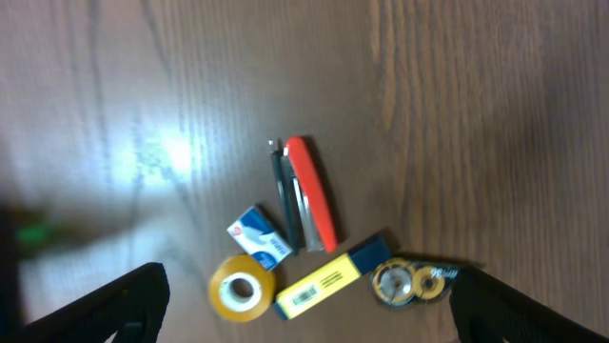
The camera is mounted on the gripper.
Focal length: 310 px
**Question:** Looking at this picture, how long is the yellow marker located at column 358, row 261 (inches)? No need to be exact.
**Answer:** 4

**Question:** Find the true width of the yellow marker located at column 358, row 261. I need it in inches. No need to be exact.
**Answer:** 1

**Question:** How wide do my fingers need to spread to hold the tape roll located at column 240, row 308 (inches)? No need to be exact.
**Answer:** 2

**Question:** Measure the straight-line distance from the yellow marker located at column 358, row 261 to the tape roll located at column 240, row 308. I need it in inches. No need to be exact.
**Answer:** 4

